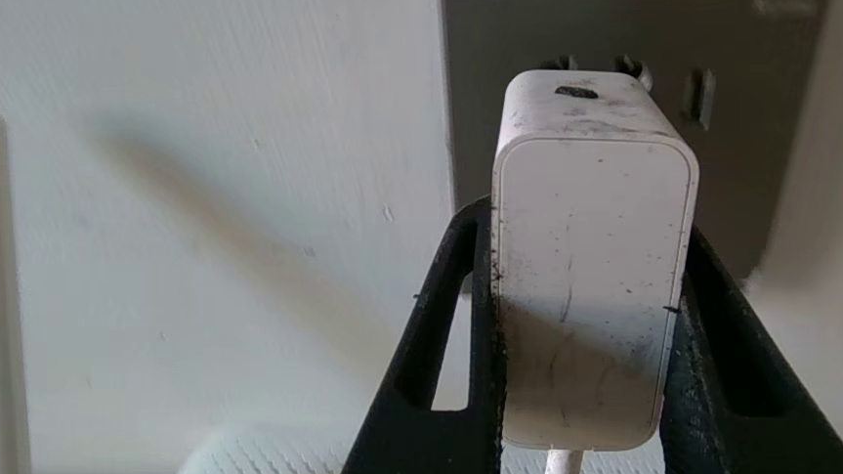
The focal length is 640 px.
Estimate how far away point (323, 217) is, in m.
0.182
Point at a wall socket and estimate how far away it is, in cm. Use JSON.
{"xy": [761, 124], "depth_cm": 15.7}
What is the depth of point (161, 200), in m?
0.179
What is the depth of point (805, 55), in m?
0.148
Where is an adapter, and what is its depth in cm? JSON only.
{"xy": [595, 270], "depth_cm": 9.6}
